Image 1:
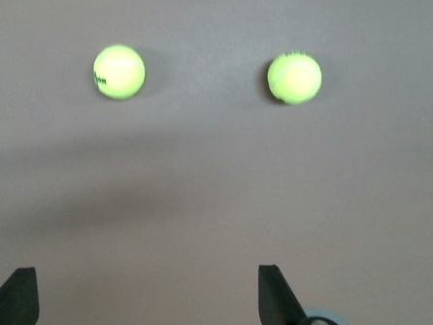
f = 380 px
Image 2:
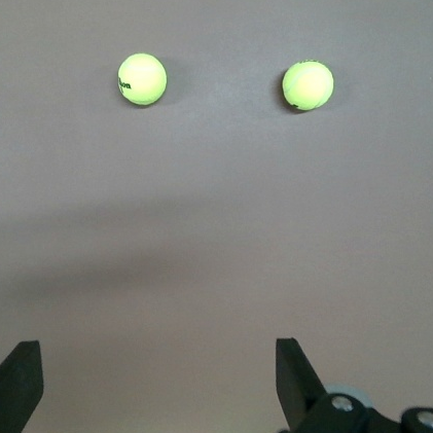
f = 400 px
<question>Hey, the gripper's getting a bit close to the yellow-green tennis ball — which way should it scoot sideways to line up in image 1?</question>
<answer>left</answer>
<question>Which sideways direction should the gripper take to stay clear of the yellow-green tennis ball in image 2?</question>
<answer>right</answer>
